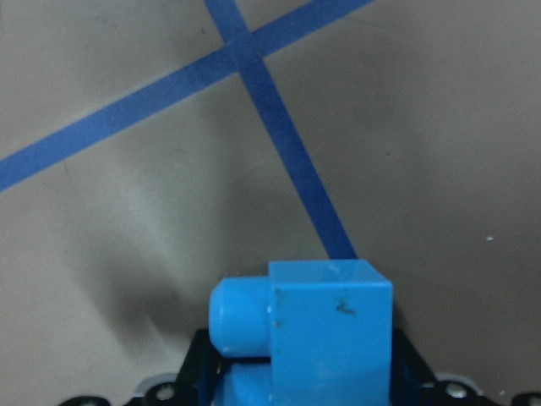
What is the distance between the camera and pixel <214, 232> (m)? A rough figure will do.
0.15 m
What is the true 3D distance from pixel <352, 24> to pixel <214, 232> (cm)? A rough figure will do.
9 cm
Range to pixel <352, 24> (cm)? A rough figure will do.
14 cm
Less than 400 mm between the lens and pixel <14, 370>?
yes
